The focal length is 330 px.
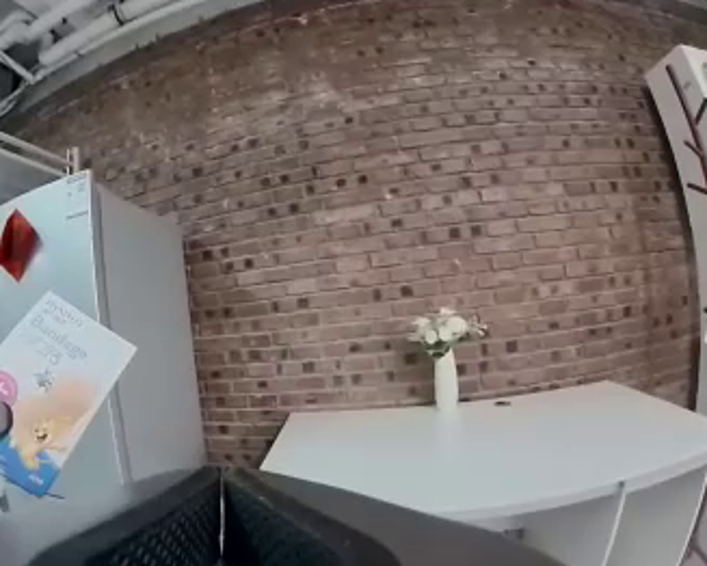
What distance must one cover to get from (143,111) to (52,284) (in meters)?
1.094

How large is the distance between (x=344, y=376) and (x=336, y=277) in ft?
1.148

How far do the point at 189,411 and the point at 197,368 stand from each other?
0.702 ft

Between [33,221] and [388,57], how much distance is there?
4.543ft

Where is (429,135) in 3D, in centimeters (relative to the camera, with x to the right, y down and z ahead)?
(29.6, -53.5, 124.4)

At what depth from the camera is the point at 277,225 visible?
120.0cm

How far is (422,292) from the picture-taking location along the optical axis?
1.196m

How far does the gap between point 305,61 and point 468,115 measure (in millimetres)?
659

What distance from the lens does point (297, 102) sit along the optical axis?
124.6 centimetres

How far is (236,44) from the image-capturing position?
1274 mm

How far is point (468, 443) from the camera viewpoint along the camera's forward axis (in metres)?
0.830

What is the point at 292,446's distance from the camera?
0.837m

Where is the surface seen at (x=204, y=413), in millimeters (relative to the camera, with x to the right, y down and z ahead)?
(-558, 518, 1138)

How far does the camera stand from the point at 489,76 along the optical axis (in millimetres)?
1275

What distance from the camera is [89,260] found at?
0.573 m

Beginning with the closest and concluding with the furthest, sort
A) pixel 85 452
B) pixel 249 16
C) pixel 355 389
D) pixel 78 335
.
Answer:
1. pixel 78 335
2. pixel 85 452
3. pixel 355 389
4. pixel 249 16

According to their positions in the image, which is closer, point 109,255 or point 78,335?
point 78,335

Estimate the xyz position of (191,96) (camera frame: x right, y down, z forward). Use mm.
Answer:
(-643, -853, 1252)

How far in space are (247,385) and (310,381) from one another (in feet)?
0.778

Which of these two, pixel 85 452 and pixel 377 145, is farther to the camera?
pixel 377 145

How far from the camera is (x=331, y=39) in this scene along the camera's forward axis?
4.183 feet

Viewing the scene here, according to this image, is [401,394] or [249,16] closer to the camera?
[401,394]

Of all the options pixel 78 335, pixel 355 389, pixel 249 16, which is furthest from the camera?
pixel 249 16
